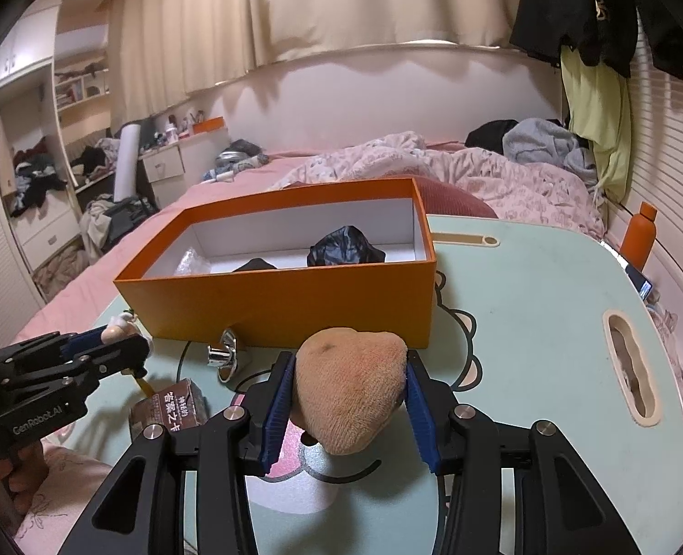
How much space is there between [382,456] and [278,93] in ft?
5.363

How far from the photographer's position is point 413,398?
8.9 cm

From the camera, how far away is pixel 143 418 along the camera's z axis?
120 mm

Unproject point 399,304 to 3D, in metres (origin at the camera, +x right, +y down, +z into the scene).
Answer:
(0.031, 0.014, 0.148)

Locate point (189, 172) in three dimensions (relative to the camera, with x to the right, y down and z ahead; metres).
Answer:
(-0.834, -0.578, 1.311)

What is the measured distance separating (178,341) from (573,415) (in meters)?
0.292

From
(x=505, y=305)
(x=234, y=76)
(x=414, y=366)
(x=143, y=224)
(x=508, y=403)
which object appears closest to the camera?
(x=414, y=366)

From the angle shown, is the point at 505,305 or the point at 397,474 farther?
the point at 505,305

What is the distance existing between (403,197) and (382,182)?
0.91 inches

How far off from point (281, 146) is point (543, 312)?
5.237 ft

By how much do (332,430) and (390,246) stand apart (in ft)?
0.653

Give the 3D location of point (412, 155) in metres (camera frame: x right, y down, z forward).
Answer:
(0.149, -0.260, 0.547)

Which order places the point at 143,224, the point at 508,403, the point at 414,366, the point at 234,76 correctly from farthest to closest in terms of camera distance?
the point at 234,76
the point at 143,224
the point at 508,403
the point at 414,366

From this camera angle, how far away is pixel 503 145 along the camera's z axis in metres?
0.905

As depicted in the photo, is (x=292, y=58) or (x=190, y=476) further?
(x=292, y=58)

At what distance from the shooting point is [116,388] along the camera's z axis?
0.170 metres

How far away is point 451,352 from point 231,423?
0.459ft

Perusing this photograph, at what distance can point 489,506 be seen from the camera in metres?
0.038

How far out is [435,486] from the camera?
0.335 feet

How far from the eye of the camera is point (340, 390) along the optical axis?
9.4 cm

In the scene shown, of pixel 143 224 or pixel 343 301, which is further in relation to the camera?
pixel 143 224

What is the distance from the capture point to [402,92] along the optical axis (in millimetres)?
1104

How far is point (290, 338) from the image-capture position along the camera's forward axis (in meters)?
0.179
